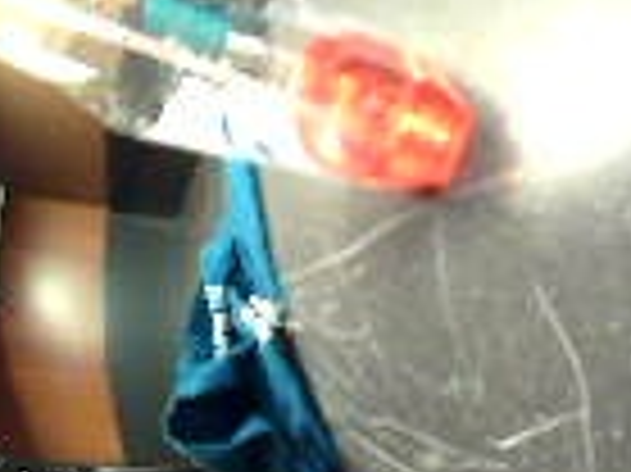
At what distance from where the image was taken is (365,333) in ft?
0.74

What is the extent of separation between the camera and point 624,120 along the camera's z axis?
88 millimetres

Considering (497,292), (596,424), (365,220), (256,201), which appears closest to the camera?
(596,424)

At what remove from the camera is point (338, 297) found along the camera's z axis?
255mm

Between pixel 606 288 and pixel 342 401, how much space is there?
201 millimetres

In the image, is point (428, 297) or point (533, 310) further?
point (428, 297)

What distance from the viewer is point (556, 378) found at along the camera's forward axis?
0.12 meters

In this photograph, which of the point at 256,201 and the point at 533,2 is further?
the point at 256,201

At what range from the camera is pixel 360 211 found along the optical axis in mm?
234

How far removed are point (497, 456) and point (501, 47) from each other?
0.20 meters

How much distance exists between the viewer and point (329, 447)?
10.44 inches

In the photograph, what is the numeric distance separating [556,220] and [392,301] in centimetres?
11.0

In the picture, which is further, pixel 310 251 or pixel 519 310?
pixel 310 251

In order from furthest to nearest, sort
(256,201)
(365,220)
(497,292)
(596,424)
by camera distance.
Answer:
(256,201) → (365,220) → (497,292) → (596,424)

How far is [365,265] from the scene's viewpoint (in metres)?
0.23

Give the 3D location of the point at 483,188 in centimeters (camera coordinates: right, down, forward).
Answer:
(7.8, -2.0, 14.8)

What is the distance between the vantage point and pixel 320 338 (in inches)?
10.88

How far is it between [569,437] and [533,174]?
115 mm

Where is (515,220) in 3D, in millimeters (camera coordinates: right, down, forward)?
(85, -4, 132)

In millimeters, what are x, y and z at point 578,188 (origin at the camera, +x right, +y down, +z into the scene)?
(99, -14, 106)

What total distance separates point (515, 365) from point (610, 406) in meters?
0.04

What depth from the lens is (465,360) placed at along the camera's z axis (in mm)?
157
